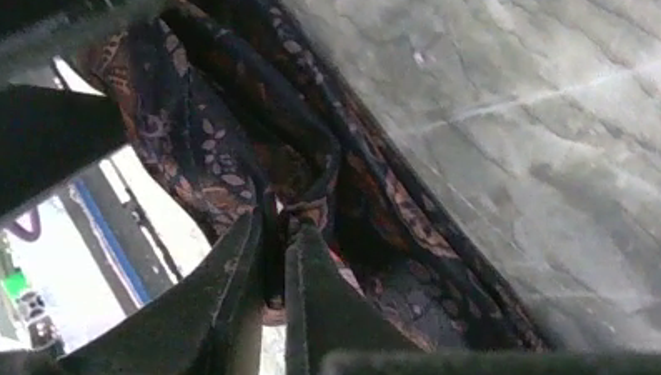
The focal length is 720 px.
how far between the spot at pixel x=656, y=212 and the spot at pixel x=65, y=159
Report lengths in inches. 5.3 inches
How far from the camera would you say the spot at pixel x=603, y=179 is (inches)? 4.4 inches
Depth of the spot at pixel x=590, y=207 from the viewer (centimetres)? 11.5 centimetres
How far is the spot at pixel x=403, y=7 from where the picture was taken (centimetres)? 13.0 centimetres
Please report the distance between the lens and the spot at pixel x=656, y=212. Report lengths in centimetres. 10.6 centimetres
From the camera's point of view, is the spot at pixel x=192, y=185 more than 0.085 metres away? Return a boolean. True
